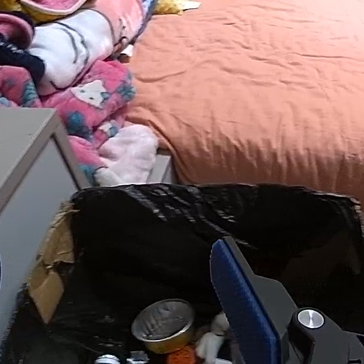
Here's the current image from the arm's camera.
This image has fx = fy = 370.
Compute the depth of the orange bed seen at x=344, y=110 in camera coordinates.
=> 0.719m
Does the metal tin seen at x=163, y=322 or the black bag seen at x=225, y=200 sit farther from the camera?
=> the metal tin
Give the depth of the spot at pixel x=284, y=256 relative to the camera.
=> 0.398m
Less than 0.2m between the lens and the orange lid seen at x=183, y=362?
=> nope
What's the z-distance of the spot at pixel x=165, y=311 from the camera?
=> 0.464m
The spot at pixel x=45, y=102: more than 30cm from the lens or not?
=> yep
